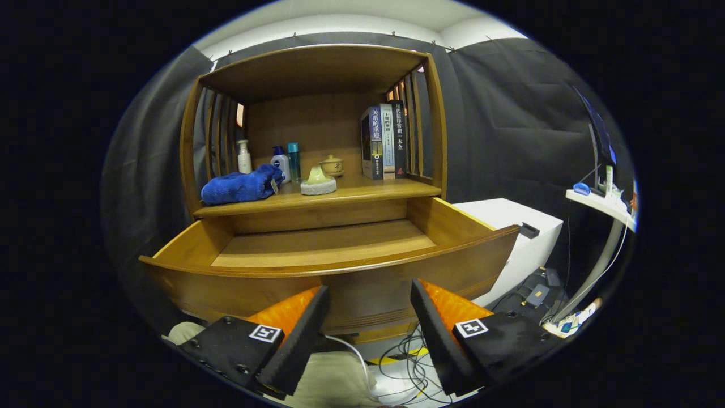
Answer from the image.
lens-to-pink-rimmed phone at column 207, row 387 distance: pink-rimmed phone not found
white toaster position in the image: white toaster not found
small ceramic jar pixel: column 332, row 165
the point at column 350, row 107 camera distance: 59.1 centimeters
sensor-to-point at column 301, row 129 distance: 58.4 centimeters
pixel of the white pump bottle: column 243, row 157
